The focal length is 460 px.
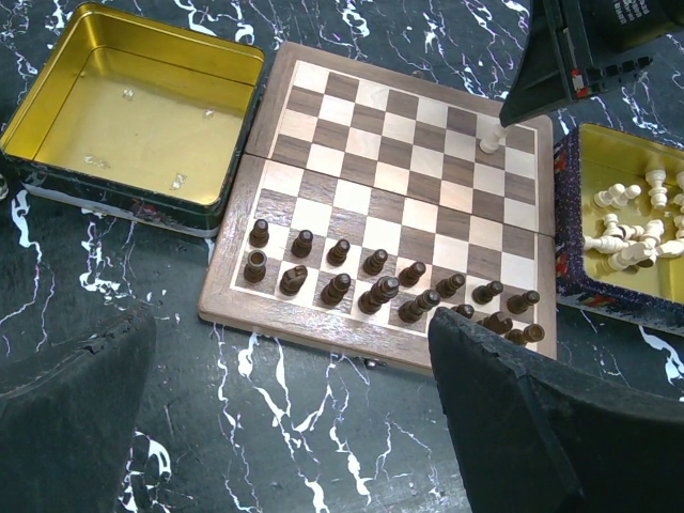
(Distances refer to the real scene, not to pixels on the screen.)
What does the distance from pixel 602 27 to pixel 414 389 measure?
0.952 ft

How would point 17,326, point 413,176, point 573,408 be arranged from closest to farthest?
point 573,408 → point 17,326 → point 413,176

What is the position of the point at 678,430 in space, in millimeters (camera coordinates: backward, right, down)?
(-57, 39, 20)

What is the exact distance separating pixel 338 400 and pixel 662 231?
36.1 centimetres

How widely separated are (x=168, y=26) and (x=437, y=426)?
0.414 meters

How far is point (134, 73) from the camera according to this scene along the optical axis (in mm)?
423

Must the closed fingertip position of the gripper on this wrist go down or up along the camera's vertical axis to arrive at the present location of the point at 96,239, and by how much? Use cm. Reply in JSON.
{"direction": "up", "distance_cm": 3.3}

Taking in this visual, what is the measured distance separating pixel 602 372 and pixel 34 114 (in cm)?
52.9

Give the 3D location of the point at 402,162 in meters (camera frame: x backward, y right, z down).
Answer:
(-0.427, 0.054, -0.085)

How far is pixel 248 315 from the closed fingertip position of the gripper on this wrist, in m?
0.202

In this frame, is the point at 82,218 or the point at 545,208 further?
the point at 545,208

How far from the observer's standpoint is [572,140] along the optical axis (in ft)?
1.502

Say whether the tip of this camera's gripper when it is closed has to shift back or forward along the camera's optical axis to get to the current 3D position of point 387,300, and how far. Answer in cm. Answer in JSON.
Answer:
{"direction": "forward", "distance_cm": 19.3}

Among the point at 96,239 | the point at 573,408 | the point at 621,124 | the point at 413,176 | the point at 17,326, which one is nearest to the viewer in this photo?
the point at 573,408

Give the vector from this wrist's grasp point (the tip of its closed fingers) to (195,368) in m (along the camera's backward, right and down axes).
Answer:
(-0.191, -0.095, 0.065)

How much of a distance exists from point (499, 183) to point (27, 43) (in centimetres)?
46.8

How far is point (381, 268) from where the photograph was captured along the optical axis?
0.375 metres

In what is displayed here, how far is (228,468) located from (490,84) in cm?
47.0

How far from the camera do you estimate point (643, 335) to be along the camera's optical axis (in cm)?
44.9

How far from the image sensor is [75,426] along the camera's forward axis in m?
0.089

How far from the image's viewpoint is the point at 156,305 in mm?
350

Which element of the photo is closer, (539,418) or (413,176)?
(539,418)

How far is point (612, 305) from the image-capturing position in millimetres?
420

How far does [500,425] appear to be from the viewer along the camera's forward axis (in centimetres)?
10.0

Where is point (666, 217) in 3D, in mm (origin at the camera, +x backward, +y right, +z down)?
(-504, 332, -40)

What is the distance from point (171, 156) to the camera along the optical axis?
39.9 centimetres

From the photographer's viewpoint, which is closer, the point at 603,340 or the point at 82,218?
the point at 82,218
